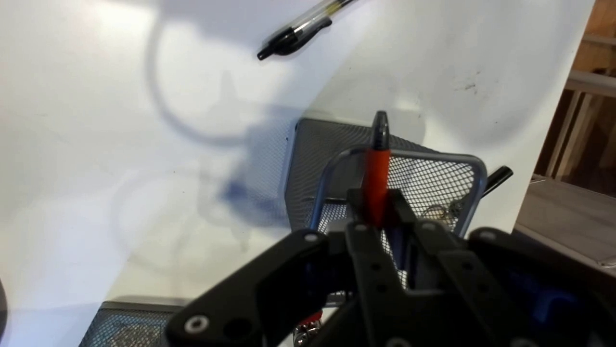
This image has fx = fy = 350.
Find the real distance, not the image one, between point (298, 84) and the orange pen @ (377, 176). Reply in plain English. Estimated: 12.7 cm.
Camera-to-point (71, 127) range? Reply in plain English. About 22.8 cm from the camera.
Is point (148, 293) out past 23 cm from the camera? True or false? true
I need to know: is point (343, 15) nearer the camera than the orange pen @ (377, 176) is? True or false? false
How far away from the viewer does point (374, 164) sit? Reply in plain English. Its depth is about 15.1 cm.
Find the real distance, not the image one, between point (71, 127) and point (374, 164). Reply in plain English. It comes to 19.9 cm.
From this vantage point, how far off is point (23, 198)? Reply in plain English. The camera is 23.9 cm from point (23, 198).
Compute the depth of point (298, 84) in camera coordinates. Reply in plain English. Close to 25.4 cm.
